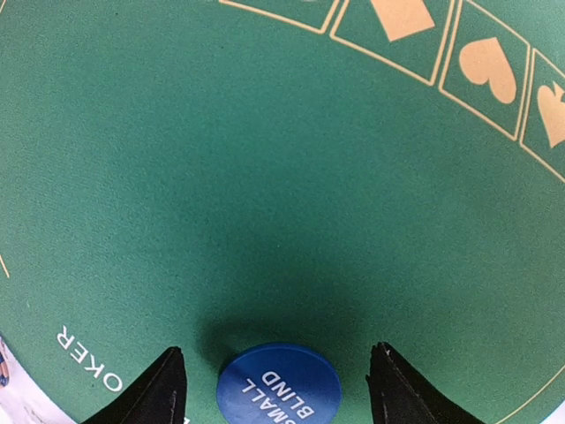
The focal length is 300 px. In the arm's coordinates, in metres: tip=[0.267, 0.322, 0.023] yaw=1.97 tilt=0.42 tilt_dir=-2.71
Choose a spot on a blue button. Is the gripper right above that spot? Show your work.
Blue button: pixel (278, 387)
Spot straight below the gripper: (278, 356)
Gap right in the picture ≈ 0.000 m
Gap up in the picture ≈ -0.014 m
Picture right, in the arm's axes = (cos(yaw), sin(yaw)) = (cos(1.97), sin(1.97)) = (-0.389, 0.921)
Picture up, in the arm's axes = (-sin(yaw), cos(yaw)) = (-0.921, -0.389)
Move = gap right * picture right + gap up * picture up = 0.000 * (-0.389, 0.921) + (-0.014) * (-0.921, -0.389) = (0.013, 0.005) m
New position = tip + move = (0.267, 0.322) + (0.013, 0.005) = (0.280, 0.327) m
Length of the move = sqrt(0.013^2 + 0.005^2) = 0.014 m
Lined up (within 0.02 m)? 0.014 < 0.02, so yes
